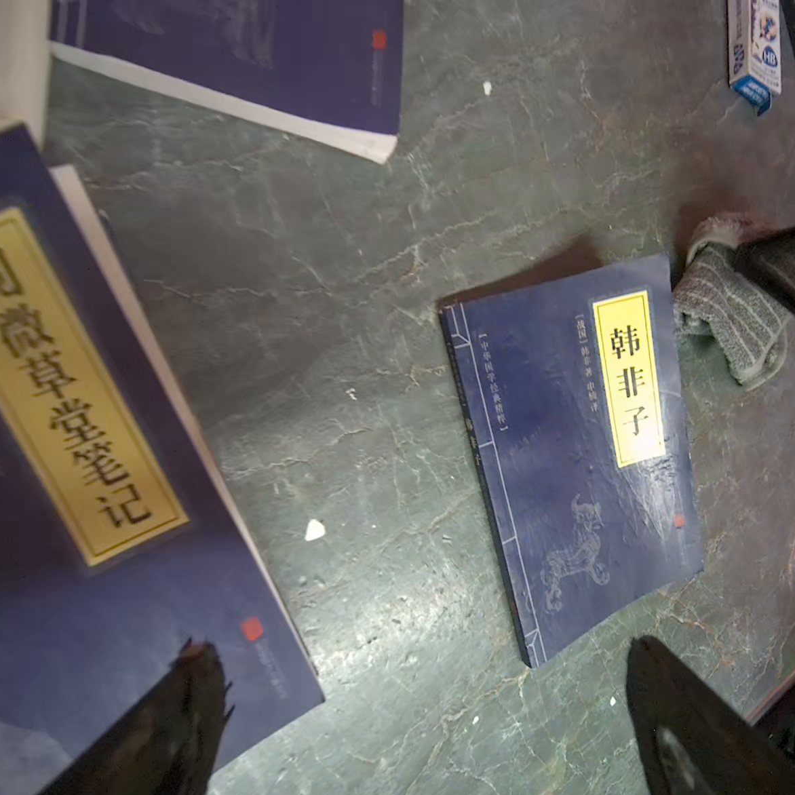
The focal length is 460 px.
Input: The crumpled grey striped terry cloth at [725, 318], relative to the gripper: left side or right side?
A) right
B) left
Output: A
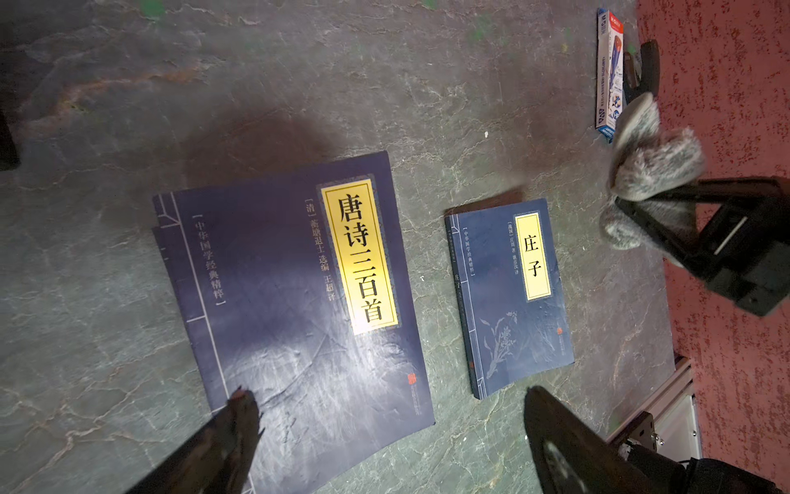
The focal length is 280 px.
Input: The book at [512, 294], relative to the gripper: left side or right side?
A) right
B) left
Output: A
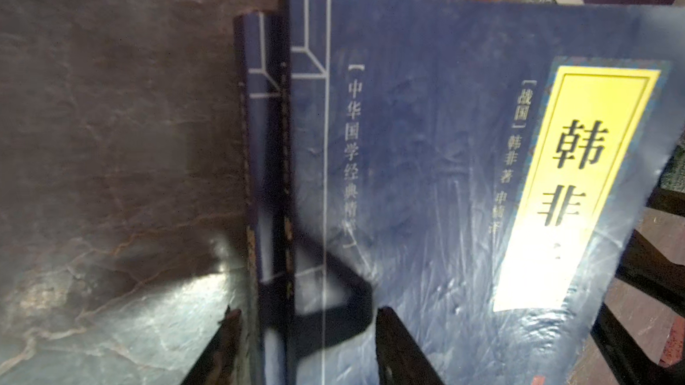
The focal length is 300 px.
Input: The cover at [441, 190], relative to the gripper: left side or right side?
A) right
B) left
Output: A
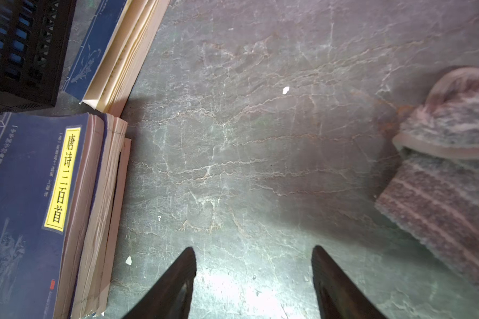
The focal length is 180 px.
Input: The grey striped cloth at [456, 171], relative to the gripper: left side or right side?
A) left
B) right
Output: B
